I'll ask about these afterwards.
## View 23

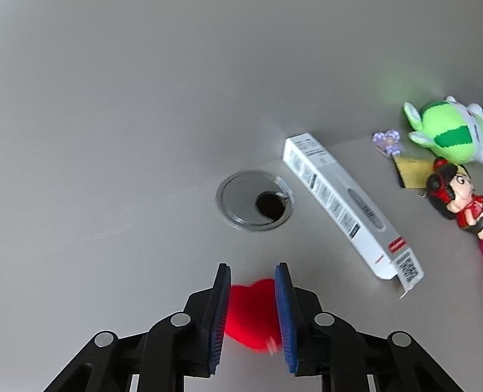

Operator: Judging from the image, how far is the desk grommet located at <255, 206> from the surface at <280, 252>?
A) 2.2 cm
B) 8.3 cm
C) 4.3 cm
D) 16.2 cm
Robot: C)
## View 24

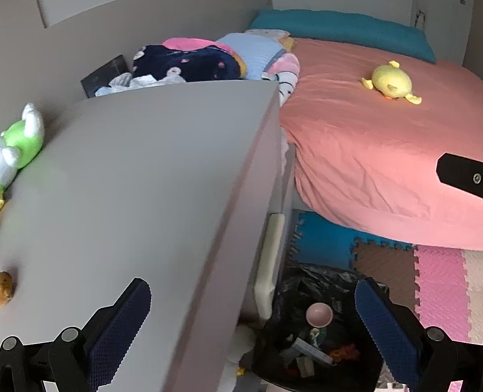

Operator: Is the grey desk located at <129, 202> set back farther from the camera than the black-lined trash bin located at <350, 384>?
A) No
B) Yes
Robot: A)
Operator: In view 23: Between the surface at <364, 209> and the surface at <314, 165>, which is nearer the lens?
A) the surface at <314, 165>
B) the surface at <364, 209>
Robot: B)
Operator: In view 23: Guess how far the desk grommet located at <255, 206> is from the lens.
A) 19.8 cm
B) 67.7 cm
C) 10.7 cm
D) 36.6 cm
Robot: A)
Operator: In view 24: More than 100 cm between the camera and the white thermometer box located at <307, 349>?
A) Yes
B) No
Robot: B)
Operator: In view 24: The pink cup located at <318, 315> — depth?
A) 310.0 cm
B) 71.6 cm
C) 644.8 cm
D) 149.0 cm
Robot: B)
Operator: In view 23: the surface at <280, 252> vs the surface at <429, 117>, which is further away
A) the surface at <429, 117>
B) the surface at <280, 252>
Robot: A)
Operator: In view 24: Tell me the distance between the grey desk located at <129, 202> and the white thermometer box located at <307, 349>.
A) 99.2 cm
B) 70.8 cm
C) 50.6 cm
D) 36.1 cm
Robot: B)
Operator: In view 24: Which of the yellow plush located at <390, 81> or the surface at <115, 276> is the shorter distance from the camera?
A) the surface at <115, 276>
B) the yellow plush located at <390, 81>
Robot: A)
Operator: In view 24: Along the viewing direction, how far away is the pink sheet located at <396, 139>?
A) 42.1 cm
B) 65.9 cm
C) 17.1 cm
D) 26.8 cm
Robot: B)
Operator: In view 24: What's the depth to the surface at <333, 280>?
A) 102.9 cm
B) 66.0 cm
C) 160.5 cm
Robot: B)
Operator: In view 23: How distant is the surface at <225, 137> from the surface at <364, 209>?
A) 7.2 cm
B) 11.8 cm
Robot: B)
